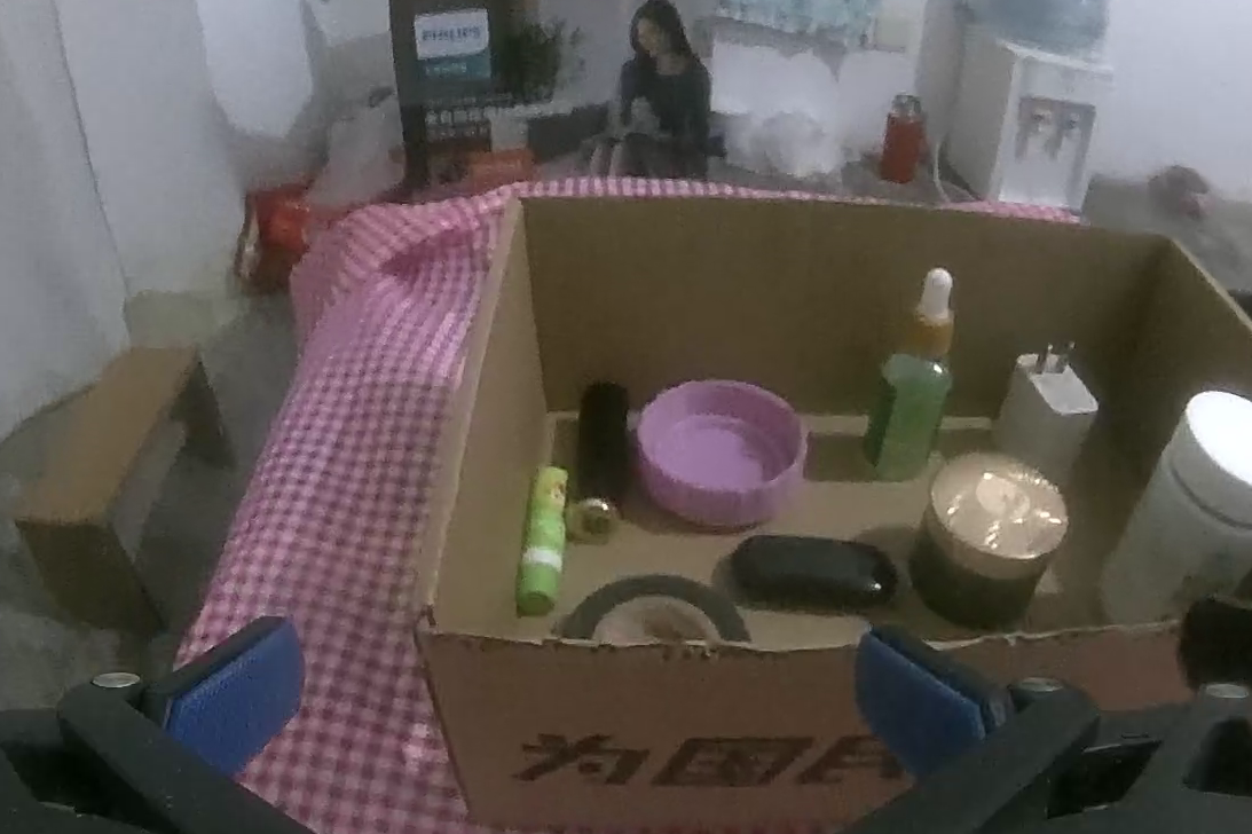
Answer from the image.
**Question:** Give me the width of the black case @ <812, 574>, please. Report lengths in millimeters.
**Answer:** Roughly 28 mm.

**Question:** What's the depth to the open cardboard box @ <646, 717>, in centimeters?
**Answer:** I'd say 19.5 cm.

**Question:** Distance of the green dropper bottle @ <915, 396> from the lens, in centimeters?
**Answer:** 33.2 cm or so.

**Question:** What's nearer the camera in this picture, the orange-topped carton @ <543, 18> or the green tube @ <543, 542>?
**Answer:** It looks like the green tube is nearer.

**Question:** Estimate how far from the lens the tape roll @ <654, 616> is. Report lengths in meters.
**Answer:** Roughly 0.294 m.

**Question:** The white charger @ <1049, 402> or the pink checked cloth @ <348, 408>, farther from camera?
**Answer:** The pink checked cloth is farther.

